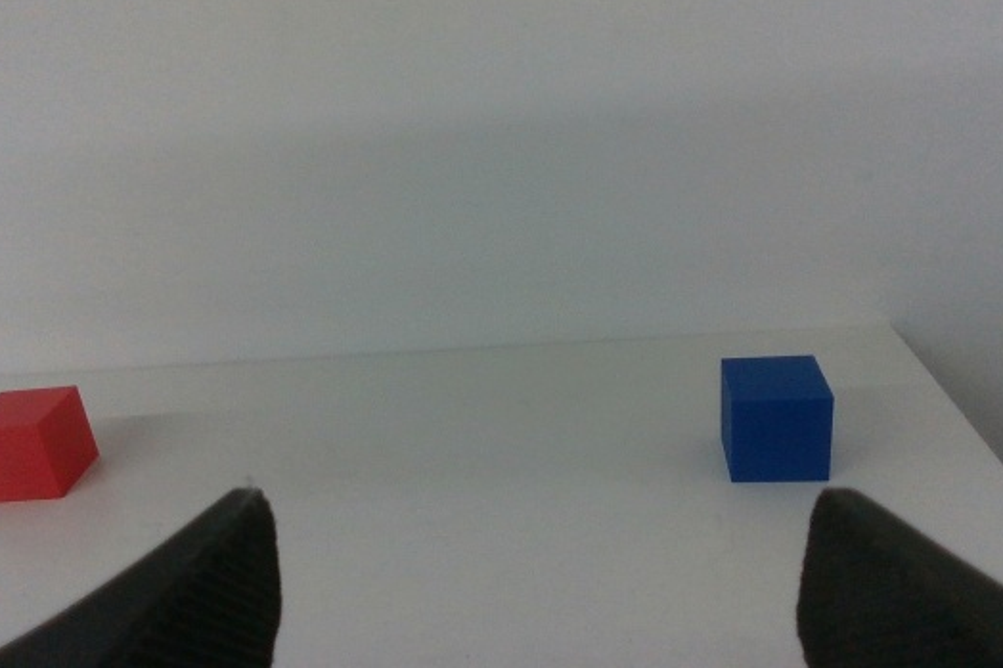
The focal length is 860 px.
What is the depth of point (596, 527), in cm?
44.4
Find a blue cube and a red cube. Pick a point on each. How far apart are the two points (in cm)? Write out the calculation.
Blue cube: pixel (776, 418), depth ≈ 44.6 cm
Red cube: pixel (25, 445), depth ≈ 50.4 cm
Gap in the image plane ≈ 41.6 cm
Depth gap = 50.4 − 44.6 = 5.8 cm
Distance = √(gap in the image plane² + depth gap²) = √(41.6² + 5.8²) = 42.0 cm
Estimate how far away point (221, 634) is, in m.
0.097
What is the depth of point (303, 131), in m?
0.619
